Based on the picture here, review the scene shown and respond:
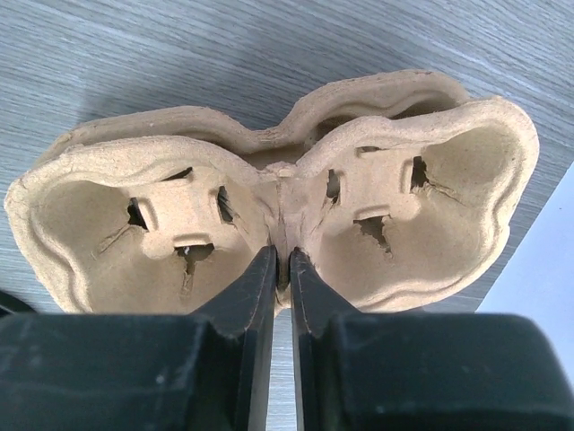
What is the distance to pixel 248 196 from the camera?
0.144m

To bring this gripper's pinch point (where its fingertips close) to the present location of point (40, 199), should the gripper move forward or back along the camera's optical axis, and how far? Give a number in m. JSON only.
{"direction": "back", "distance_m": 0.020}

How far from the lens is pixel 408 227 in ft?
0.648

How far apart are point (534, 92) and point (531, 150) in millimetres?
148

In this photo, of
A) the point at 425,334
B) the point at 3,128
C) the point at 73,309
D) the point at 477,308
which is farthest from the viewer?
the point at 477,308

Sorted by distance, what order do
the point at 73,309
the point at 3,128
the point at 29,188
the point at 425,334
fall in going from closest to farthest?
the point at 425,334 < the point at 29,188 < the point at 73,309 < the point at 3,128

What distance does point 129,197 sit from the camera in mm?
173

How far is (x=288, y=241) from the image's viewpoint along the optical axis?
14.2 centimetres

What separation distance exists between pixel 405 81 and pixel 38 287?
0.243 meters

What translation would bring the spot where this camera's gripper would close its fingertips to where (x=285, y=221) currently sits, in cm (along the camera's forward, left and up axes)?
(-1.0, -0.2, 1.6)

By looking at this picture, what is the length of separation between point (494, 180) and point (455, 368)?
0.144 metres

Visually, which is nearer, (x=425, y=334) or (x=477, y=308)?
(x=425, y=334)

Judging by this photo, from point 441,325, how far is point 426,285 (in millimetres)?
150

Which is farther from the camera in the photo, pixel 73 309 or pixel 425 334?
pixel 73 309

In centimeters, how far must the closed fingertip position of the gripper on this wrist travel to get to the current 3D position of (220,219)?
4.7

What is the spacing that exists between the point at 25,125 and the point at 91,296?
98 millimetres

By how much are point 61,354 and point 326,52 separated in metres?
0.202

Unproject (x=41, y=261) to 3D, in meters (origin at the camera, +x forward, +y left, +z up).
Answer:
(0.139, 0.099, -0.019)

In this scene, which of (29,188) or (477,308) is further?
(477,308)

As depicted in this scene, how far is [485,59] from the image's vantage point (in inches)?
8.86

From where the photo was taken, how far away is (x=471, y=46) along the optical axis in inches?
8.61

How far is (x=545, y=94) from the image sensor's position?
0.817 feet

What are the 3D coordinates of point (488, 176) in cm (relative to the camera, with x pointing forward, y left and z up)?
(15.3, -8.8, 1.7)

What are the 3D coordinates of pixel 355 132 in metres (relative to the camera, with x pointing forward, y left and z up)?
(0.131, -0.025, 0.031)

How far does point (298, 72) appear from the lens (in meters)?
0.199

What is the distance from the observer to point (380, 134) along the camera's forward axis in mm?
132

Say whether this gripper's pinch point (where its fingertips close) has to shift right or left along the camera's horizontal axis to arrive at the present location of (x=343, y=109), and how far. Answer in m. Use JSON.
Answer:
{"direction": "right", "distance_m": 0.027}
